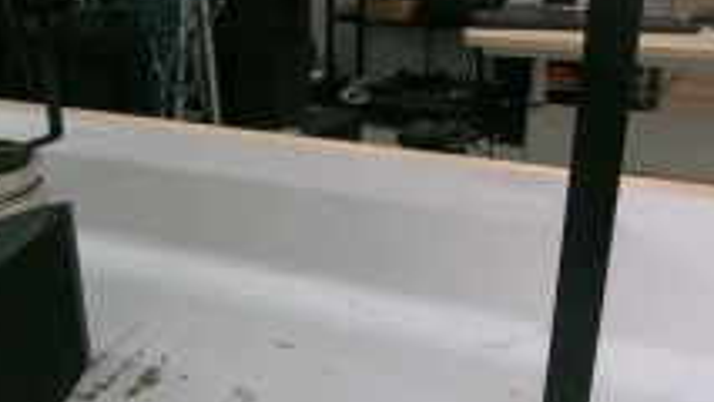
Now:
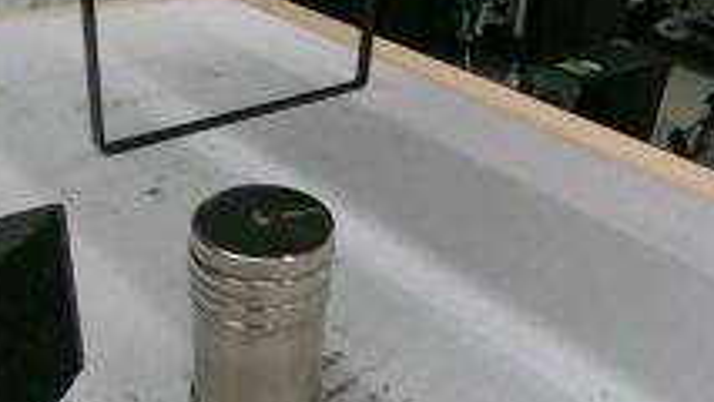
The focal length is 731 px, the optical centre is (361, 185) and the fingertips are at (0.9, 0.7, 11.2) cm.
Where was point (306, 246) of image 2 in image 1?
[10, 167]
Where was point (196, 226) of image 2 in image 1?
out of view
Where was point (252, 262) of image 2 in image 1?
out of view
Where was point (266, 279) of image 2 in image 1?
out of view
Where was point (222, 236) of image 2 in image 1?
out of view
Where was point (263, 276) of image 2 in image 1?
out of view
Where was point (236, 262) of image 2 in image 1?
out of view
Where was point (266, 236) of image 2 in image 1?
out of view
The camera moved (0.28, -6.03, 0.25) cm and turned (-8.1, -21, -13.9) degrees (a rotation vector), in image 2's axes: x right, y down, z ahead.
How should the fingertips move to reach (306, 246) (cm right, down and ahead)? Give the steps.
In image 1: (10, 167)
Lens distortion: small
Corrected for the turn = (10, 167) rotated by (8.1, 21, 13.9) degrees = (321, 22)
Shift in y = 22 - 246 = -224 px
Pixels from centre = 22 - 185 = -163 px
Depth = (focal length × move down - pixels from centre × move ahead) / shift = (731 × (-6.03) - (-163) × 0.25) / (-224) = (-4407.93 - (-40.75)) / (-224) = -4367.18 / (-224) = 19.5 cm
Right of the camera = (x - centre x) × depth / focal length = (306 - 361) × 19.5 / 731 = -1.5 cm
Down from the camera = (y - centre y) × depth / focal length = (246 - 185) × 19.5 / 731 = 1.6 cm
From the fingertips = (right, down, depth) - fingertips = (-1.5, 1.6, 19.5) - (0.9, 0.7, 11.2) = (-2.4, 0.9, 8.3) cm
Between the fingers? no
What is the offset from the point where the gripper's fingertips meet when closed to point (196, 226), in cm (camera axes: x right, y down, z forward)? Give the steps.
In image 1: out of view, so can't triangulate
Depth ≈ 19.7 cm
Right of the camera = (x - centre x) × depth / focal length = (196 - 361) × 19.7 / 731 = -4.4 cm
Down from the camera = (y - centre y) × depth / focal length = (226 - 185) × 19.7 / 731 = 1.1 cm
From the fingertips = (right, down, depth) - fingertips = (-4.4, 1.1, 19.7) - (0.9, 0.7, 11.2) = (-5.3, 0.4, 8.5) cm
Between the fingers? no
